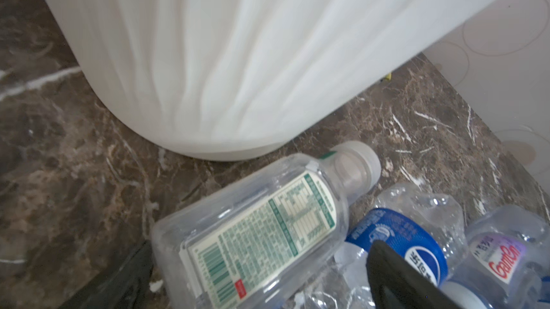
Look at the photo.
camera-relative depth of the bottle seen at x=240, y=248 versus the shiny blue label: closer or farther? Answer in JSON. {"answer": "closer"}
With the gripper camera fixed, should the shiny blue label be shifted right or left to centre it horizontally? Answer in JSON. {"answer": "left"}
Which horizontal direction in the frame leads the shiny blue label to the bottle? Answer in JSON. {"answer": "left"}
